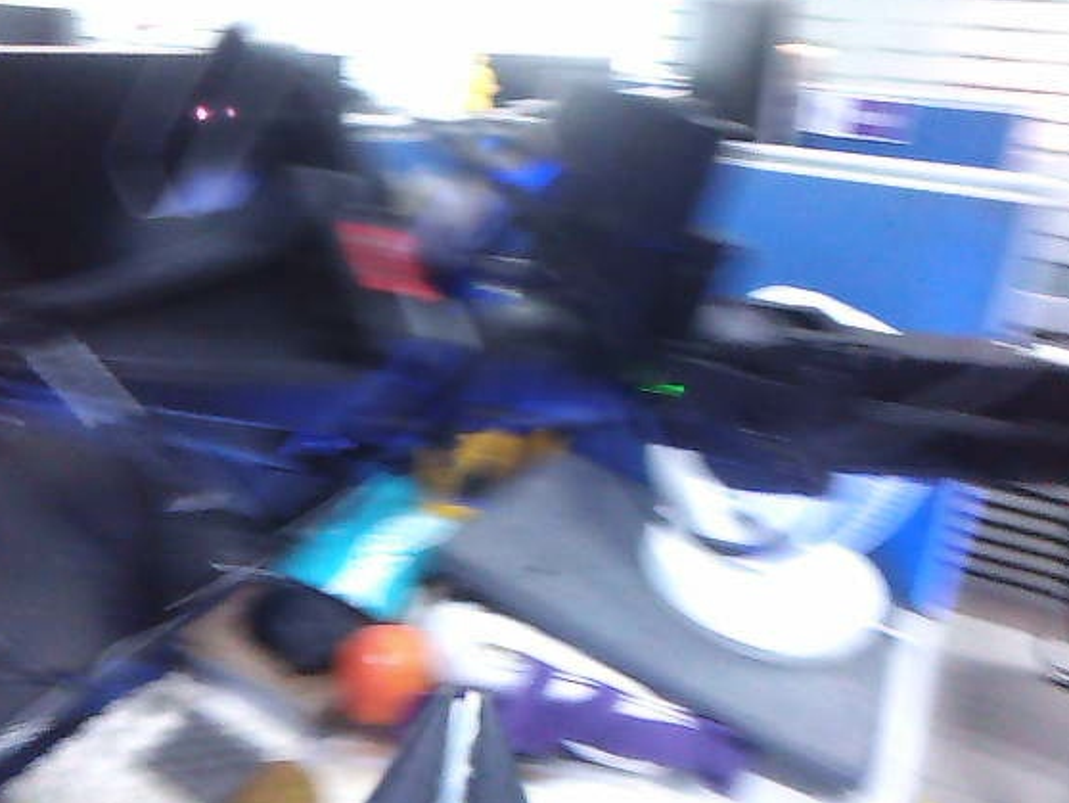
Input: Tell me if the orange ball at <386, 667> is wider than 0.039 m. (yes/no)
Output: yes
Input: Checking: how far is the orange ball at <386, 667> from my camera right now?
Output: 0.696 m
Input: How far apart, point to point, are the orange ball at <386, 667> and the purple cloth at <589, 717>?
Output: 0.165 m
